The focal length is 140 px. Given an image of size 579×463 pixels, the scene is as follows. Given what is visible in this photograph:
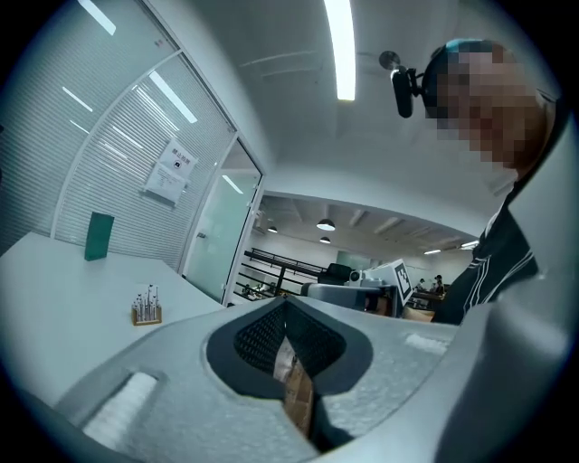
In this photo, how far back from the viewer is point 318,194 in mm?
2191

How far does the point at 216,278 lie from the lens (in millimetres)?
2018

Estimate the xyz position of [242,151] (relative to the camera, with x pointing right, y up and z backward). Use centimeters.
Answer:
(-66.8, 112.5, -173.3)

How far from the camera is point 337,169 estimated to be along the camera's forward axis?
2.211m

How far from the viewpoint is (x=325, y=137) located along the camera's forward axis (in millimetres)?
2356

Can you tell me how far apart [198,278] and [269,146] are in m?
2.662

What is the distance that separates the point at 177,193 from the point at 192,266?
5.738ft

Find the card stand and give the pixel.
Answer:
(146, 307)

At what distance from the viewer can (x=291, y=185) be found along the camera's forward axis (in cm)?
234.3

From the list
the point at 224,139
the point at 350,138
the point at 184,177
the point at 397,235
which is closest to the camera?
the point at 184,177

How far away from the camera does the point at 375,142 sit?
2111 millimetres

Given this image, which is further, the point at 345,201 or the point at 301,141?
the point at 301,141

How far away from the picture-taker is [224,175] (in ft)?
7.571

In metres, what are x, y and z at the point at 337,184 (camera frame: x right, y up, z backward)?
(0.821, 0.778, -2.155)

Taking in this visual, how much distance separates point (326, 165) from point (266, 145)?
3.634ft

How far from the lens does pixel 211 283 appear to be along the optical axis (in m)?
2.025

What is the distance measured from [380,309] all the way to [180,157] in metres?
1.473

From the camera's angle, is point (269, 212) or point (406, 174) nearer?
point (406, 174)
